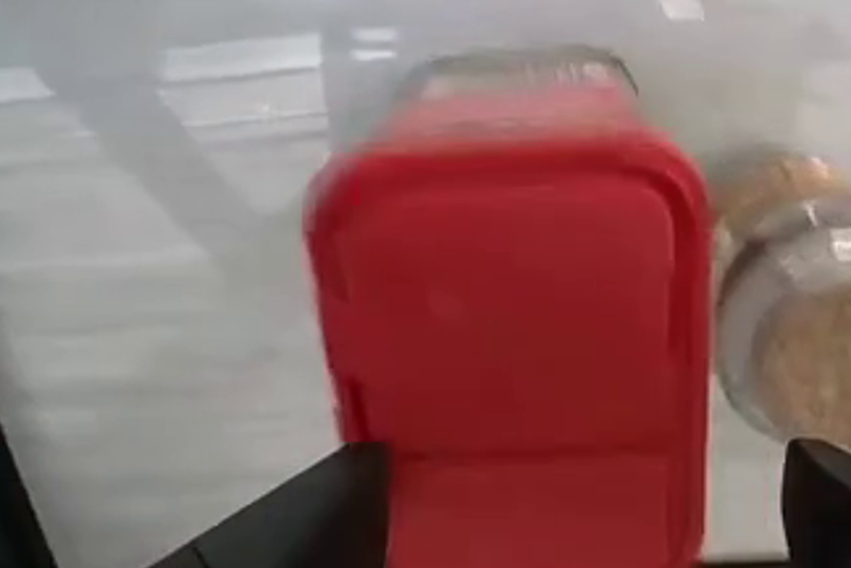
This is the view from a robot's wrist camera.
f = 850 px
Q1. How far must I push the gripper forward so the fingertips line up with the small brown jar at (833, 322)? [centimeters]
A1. Roughly 2.2 centimeters ahead of the tips.

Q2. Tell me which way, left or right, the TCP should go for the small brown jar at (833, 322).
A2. From what I can see, right.

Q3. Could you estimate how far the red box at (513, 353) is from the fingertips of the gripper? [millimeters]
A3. 23 millimeters in a straight line.

